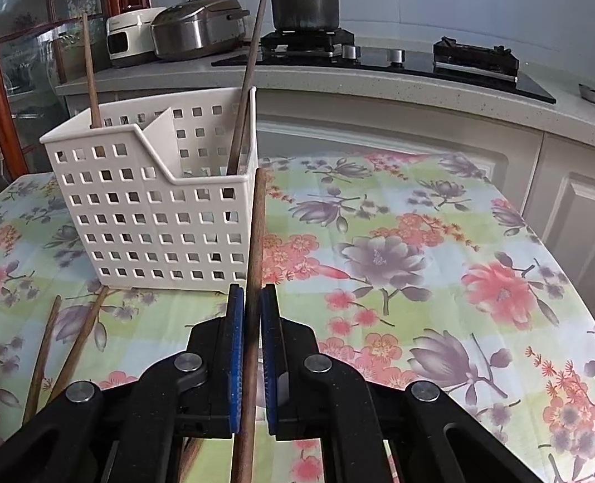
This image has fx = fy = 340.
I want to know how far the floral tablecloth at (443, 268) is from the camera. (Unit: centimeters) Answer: About 29.9 cm
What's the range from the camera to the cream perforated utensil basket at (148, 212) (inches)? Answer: About 8.8 in
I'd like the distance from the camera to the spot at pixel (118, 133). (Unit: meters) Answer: About 0.186 m
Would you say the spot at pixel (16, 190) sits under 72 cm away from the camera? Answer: Yes
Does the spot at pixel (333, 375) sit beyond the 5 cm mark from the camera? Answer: Yes
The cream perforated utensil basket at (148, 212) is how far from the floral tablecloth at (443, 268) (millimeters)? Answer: About 255 mm
